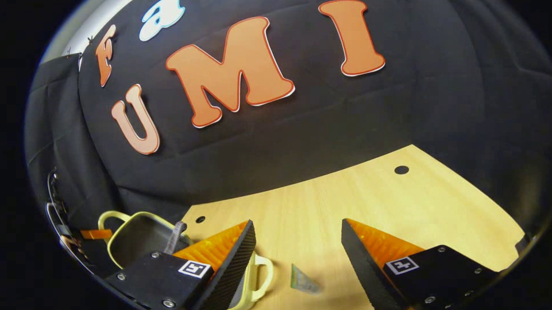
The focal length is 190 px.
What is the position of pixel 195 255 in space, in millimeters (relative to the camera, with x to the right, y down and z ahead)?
(-53, 74, 93)

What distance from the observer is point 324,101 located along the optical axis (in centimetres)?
52.2

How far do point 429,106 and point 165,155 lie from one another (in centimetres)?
106.6

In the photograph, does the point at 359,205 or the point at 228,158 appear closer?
the point at 359,205

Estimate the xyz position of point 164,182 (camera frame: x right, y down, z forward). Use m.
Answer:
(-0.514, 0.153, 0.727)

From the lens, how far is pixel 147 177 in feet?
2.315

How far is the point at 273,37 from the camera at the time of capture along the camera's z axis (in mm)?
413

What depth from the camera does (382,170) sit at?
57.6cm

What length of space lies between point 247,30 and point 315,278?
0.739 m

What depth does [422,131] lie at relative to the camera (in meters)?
0.562

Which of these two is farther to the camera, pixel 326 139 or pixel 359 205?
pixel 326 139

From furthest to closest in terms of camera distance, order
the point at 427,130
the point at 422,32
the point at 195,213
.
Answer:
the point at 195,213
the point at 427,130
the point at 422,32

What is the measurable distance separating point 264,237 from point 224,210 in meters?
0.267

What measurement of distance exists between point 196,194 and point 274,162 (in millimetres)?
408

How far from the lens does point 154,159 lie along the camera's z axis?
25.86 inches

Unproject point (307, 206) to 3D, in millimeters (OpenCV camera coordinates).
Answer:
(98, 194, 573)

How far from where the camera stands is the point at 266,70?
47.1 cm

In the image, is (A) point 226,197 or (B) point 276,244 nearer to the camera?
(B) point 276,244

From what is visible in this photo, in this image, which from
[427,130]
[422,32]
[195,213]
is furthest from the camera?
[195,213]

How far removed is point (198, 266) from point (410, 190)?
22.46 inches

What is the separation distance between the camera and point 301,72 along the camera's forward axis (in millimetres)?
472

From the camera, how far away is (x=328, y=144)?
0.609 m

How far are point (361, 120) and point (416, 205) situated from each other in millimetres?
358
